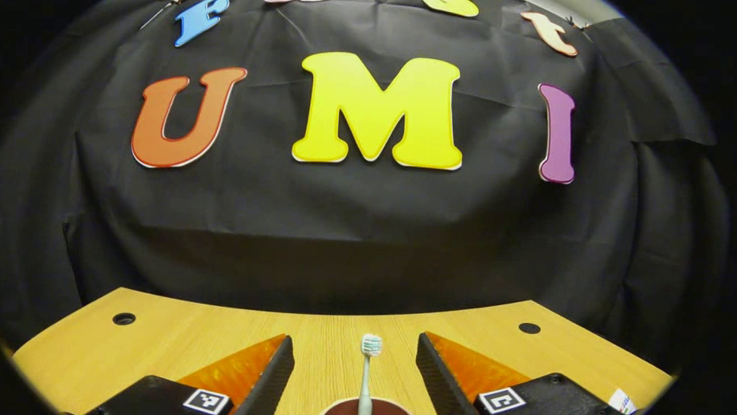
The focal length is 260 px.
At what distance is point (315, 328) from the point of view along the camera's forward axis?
39.8 cm

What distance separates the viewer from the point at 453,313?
0.487 metres

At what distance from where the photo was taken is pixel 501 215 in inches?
20.11

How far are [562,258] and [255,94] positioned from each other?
0.864 meters

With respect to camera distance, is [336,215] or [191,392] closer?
[191,392]

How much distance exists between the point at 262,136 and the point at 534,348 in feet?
2.277

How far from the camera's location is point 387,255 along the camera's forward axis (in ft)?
1.601

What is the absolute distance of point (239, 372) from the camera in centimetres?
8.2

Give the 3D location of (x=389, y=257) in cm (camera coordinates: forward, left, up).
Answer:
(48.9, -4.2, -11.0)

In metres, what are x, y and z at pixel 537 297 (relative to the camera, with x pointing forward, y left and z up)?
(0.542, -0.464, -0.259)

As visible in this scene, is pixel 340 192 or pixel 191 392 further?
pixel 340 192

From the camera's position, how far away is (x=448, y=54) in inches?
19.41

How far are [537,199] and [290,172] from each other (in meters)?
0.554

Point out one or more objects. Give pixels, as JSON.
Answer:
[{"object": "wooden desktop", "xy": [89, 349]}, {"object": "pale toothbrush", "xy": [365, 390]}]

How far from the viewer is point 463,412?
0.058 meters

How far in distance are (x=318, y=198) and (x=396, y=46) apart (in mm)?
439

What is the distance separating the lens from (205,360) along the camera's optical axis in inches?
9.63

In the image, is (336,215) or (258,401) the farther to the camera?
(336,215)
